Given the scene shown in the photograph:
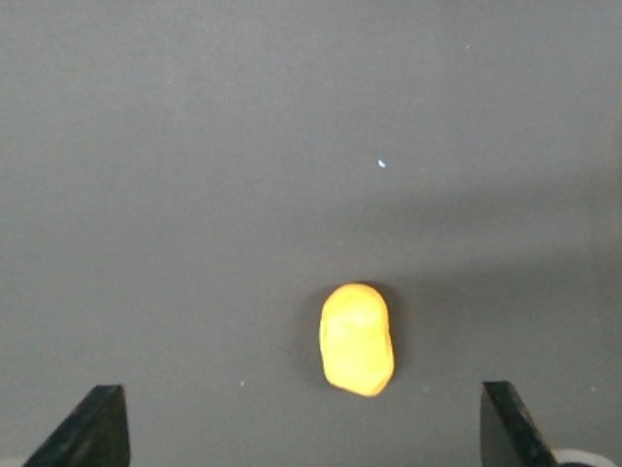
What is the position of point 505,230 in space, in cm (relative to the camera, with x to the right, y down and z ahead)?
(16.1, -0.3, 49.4)

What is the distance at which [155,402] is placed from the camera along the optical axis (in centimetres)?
54.2

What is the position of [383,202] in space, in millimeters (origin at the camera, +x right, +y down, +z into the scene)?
(60, -26, 494)

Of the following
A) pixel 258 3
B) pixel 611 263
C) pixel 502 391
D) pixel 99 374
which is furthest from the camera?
pixel 99 374

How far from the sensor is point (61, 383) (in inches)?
21.33

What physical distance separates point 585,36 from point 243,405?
1.372 feet

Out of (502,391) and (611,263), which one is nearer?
(502,391)

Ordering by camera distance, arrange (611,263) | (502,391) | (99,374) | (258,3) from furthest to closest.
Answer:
(99,374), (611,263), (258,3), (502,391)

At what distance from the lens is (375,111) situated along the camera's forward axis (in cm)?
47.8

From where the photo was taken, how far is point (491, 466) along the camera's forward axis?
143mm

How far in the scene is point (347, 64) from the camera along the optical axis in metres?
0.471

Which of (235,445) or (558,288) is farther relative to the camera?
(235,445)

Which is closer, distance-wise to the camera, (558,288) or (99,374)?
(558,288)

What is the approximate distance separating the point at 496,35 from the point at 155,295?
351 mm

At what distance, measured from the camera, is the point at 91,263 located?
0.517 m

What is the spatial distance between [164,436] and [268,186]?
24.1 centimetres

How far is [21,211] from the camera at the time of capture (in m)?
0.509

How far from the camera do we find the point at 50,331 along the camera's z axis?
0.532 metres

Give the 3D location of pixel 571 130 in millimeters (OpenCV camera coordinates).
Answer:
(210, -83, 473)

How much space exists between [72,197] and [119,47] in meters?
0.128

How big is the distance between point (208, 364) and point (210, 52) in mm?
262

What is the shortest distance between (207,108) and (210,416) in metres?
0.266

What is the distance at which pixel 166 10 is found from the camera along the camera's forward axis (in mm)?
468
